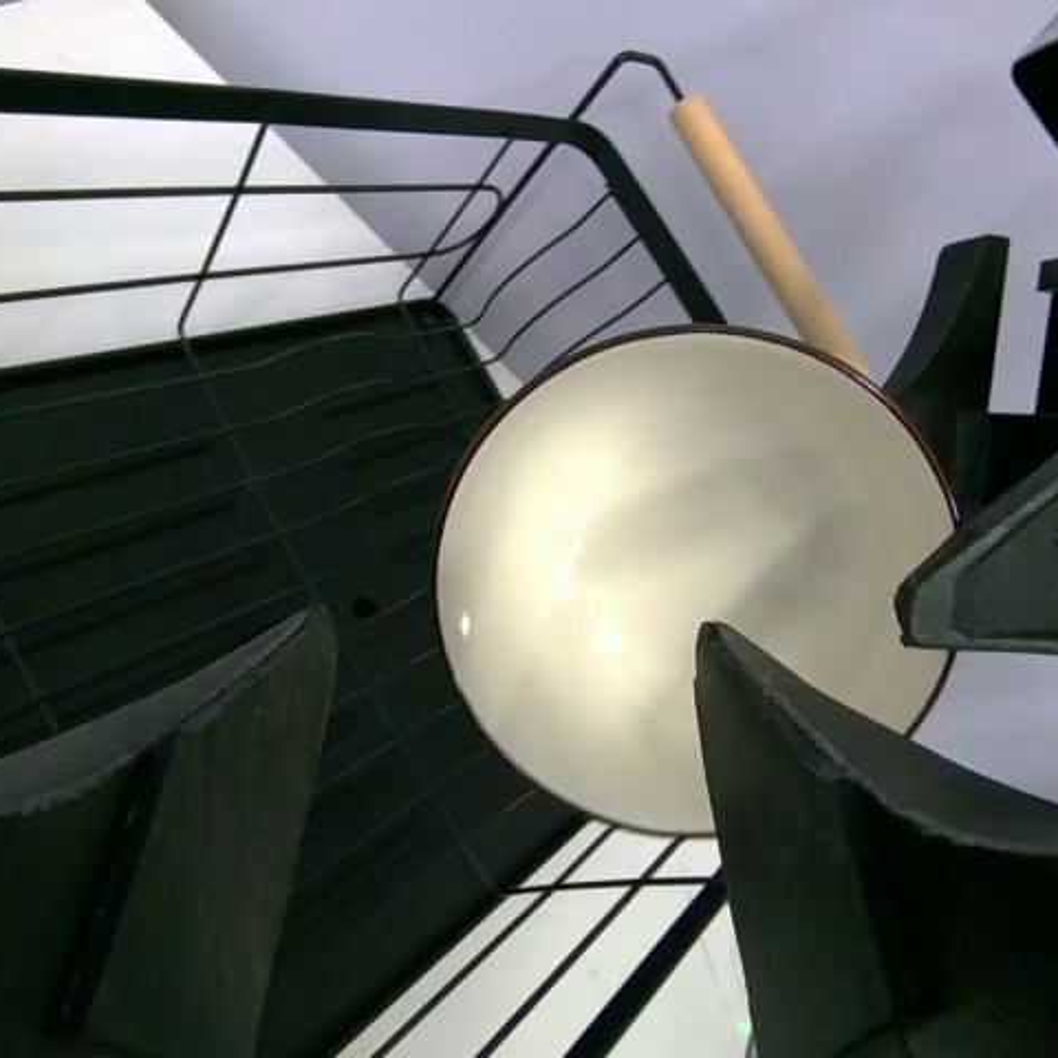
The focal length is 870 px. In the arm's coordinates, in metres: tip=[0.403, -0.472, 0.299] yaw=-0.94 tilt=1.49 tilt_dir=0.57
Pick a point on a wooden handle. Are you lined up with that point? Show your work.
Wooden handle: at (759, 225)
Going straight down, the gripper lands at: (130, 880)
Gap right in the picture ≈ 0.151 m
Gap up in the picture ≈ 0.275 m
Picture right, in the arm's axes = (cos(yaw), sin(yaw)) = (cos(-0.94), sin(-0.94)) = (0.590, -0.808)
Picture up, in the arm's axes = (-sin(yaw), cos(yaw)) = (0.808, 0.590)
Move = gap right · picture right + gap up · picture up = 0.151 · (0.590, -0.808) + 0.275 · (0.808, 0.590) = (0.311, 0.040) m
Goal = tip + move = (0.403, -0.472) + (0.311, 0.040) = (0.714, -0.432) m
Distance to move = √(0.311² + 0.040²) = 0.314 m
Lined up (within 0.02 m)? 0.314 ≥ 0.02, so no
